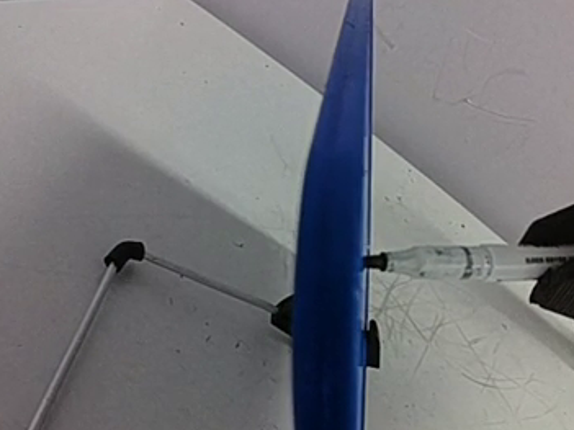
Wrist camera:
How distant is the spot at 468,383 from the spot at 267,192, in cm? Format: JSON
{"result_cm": 22.4}
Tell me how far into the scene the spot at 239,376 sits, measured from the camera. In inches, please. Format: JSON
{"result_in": 11.4}
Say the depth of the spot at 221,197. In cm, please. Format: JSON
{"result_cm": 41.6}
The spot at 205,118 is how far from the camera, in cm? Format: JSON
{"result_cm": 50.0}
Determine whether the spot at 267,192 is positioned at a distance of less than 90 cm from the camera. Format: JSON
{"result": true}
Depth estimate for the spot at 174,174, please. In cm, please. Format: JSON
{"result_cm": 40.4}
